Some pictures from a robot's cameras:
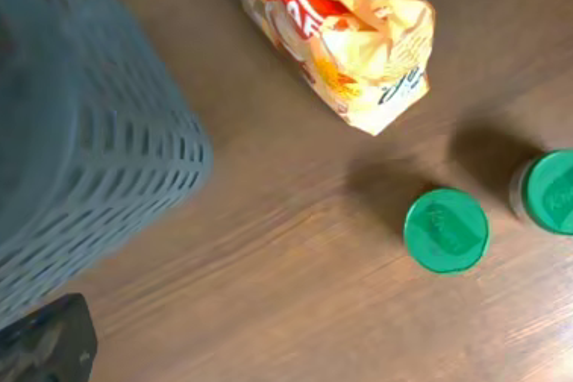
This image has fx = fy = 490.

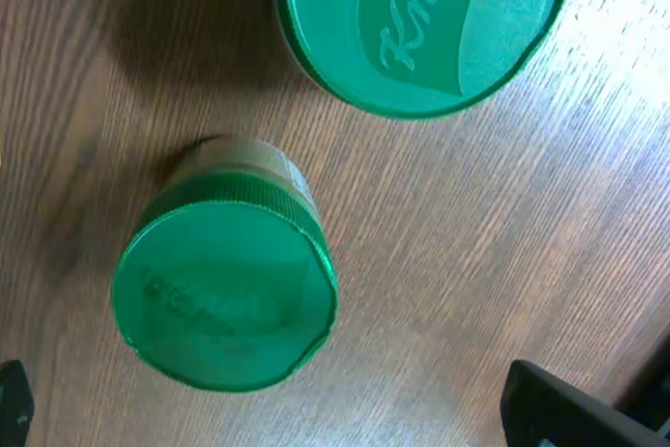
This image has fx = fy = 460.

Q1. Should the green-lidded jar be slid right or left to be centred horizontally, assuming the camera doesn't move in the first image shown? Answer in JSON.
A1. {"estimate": "left"}

